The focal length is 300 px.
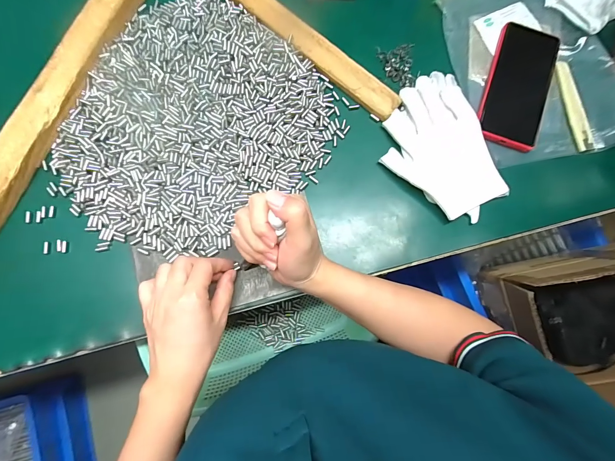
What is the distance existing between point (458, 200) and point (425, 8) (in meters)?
0.28

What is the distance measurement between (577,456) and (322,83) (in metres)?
0.40

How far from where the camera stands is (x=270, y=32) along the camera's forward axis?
1.257 ft

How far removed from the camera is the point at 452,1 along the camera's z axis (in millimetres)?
403

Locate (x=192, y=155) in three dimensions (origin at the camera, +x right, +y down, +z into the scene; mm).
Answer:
(-135, -88, 355)

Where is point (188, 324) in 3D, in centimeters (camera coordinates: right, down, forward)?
(-10.6, 8.4, 27.0)

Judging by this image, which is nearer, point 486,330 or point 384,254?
point 486,330

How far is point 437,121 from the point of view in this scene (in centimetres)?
37.2

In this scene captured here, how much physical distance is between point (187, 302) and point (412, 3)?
48.8 centimetres

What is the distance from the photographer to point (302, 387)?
0.24 metres

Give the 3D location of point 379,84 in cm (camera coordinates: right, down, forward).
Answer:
(8.9, -18.2, 37.6)

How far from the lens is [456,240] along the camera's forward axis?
35.6cm

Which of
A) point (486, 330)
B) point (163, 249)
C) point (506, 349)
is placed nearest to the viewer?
point (506, 349)

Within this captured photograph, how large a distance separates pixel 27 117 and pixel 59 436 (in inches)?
38.83

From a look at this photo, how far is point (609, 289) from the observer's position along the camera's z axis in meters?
0.51

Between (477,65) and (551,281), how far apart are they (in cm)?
30.7

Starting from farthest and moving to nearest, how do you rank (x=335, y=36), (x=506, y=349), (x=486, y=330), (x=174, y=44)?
1. (x=335, y=36)
2. (x=174, y=44)
3. (x=486, y=330)
4. (x=506, y=349)

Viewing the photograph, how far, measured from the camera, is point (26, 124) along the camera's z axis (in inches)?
13.42

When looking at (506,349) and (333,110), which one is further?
(333,110)

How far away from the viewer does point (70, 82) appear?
0.36 metres

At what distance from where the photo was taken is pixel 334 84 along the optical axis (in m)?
0.39

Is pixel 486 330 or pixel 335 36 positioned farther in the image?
pixel 335 36

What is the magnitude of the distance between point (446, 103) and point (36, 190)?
0.50m
